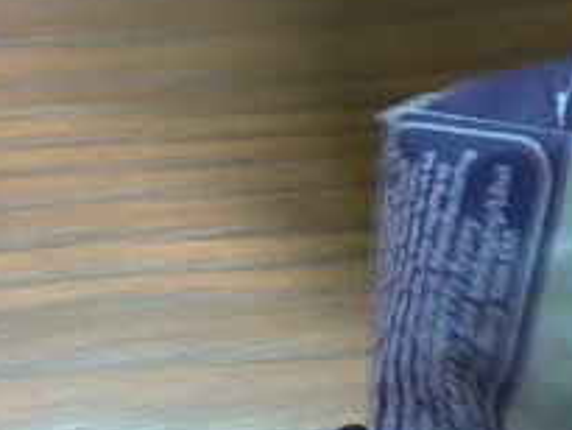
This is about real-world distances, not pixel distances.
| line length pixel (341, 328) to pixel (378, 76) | 53 mm |
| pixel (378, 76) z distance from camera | 192 mm |
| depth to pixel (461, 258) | 77 mm |
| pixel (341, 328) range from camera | 190 mm |
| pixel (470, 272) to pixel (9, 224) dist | 131 mm |
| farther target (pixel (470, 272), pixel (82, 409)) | pixel (82, 409) |
